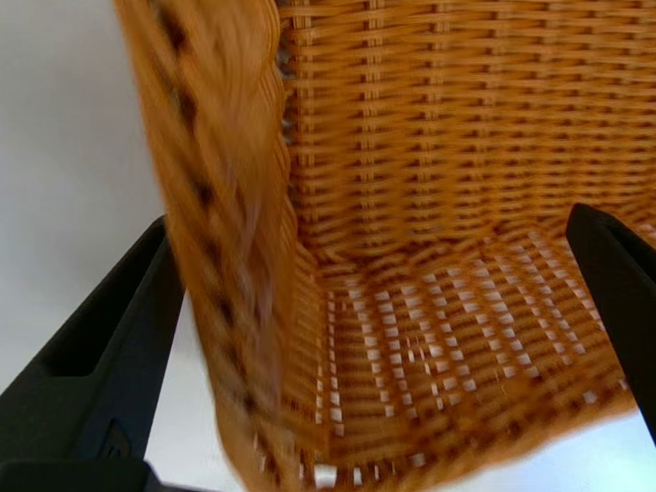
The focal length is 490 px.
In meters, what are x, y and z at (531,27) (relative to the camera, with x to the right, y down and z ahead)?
(0.070, -0.075, 0.163)

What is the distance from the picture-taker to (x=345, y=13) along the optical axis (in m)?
0.15

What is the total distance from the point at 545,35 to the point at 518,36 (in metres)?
0.01

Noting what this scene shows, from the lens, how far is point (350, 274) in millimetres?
188

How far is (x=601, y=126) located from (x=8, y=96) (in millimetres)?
205

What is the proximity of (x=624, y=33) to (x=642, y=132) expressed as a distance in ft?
0.15

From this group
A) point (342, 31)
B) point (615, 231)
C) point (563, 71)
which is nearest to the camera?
point (615, 231)

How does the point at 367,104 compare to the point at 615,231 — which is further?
the point at 367,104

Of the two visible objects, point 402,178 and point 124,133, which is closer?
point 124,133

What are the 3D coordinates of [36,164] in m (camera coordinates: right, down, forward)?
(-0.087, -0.025, 0.151)

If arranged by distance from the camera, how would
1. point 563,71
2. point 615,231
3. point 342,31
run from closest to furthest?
1. point 615,231
2. point 342,31
3. point 563,71

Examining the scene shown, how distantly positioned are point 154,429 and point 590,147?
0.714ft

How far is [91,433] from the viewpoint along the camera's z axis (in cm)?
7.0

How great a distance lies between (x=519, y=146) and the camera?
0.18 metres

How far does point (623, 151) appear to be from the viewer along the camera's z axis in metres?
0.20

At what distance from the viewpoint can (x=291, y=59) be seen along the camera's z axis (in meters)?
0.15

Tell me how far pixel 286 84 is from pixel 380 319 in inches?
3.42

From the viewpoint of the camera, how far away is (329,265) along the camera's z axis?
0.19 meters

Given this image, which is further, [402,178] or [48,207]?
[402,178]

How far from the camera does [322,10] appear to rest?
14.5 centimetres

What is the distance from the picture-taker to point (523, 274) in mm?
192

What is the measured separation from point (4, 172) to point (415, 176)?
0.13 metres

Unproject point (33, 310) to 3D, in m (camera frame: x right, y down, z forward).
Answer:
(-0.100, 0.022, 0.172)
